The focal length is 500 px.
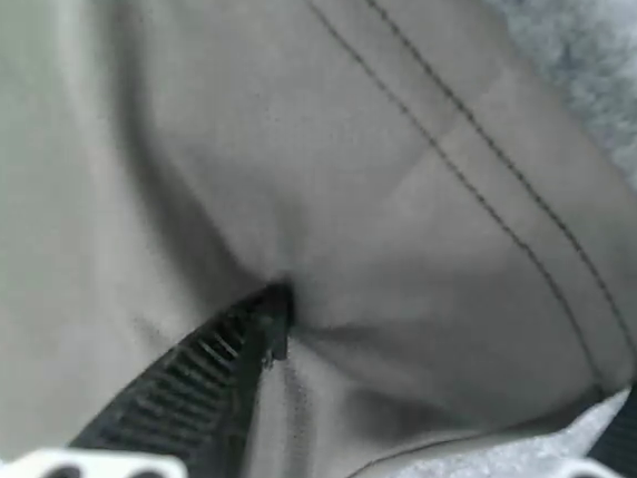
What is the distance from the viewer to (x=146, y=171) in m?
0.117

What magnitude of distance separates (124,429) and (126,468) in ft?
0.035

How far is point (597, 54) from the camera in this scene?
86 mm

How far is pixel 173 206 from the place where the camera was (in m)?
0.121

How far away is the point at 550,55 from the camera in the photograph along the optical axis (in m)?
0.087

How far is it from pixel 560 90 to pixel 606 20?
13 millimetres

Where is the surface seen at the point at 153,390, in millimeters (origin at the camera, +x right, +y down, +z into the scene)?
(-29, 27, 90)

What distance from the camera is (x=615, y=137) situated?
9.1 cm

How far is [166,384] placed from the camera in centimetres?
9.2

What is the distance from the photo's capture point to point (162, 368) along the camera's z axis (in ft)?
0.313

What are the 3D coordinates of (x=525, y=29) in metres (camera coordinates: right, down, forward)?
(0.035, -0.036, 0.086)

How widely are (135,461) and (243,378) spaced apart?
0.092ft

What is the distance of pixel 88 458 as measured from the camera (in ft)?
0.243
